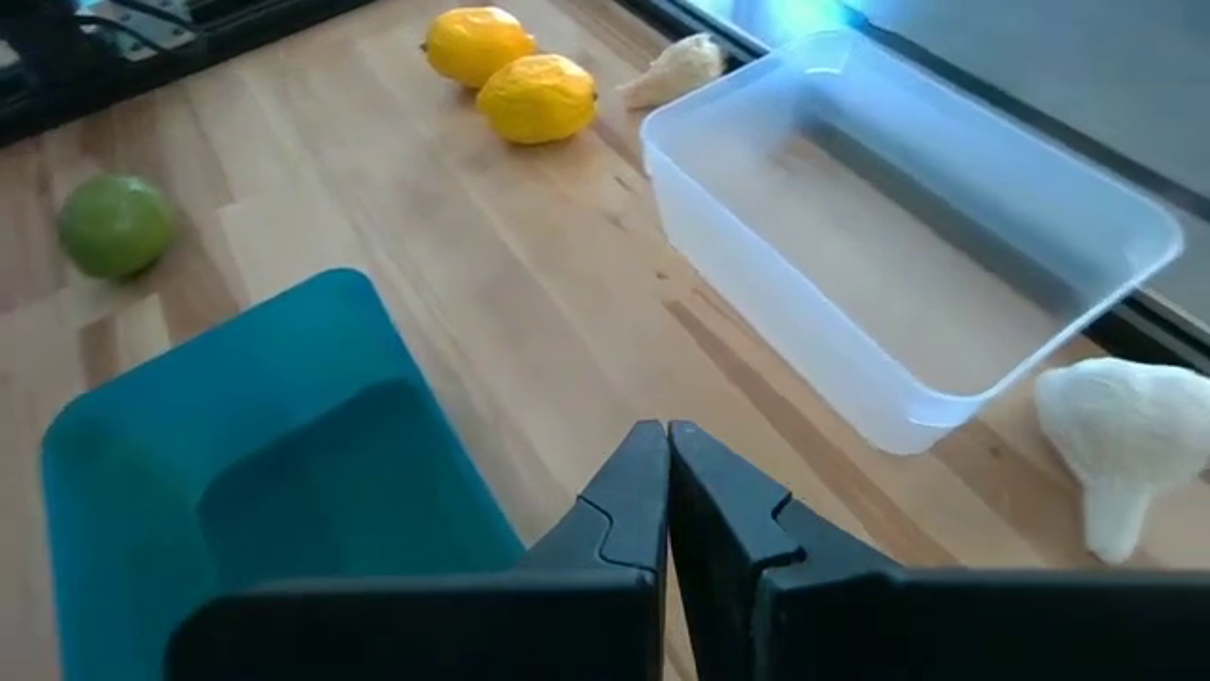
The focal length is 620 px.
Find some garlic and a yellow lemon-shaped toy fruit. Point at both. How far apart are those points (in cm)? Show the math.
Garlic: pixel (687, 65), depth: about 36.7 cm
Yellow lemon-shaped toy fruit: pixel (535, 101), depth: about 35.2 cm
Offset in the image plane: about 9.3 cm
Depth offset = 36.7 - 35.2 = 1.5 cm
Straight-line distance = sqrt(offset in the image plane^2 + depth offset^2) = sqrt(9.3^2 + 1.5^2) = 9.4 cm
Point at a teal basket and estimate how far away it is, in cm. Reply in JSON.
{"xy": [258, 464], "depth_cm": 27.6}
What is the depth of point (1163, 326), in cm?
25.2
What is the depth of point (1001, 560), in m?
0.225
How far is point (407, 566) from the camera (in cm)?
24.5
